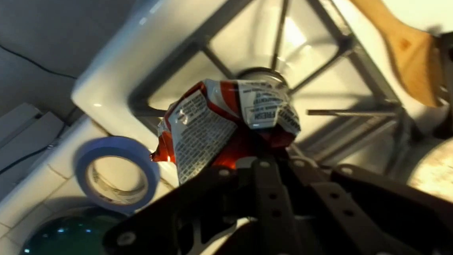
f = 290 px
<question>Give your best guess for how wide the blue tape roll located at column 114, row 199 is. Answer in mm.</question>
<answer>108mm</answer>
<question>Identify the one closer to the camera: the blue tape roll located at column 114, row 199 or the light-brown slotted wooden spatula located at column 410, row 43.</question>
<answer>the light-brown slotted wooden spatula</answer>
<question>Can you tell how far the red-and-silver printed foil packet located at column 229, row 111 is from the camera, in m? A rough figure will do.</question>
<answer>0.16m</answer>
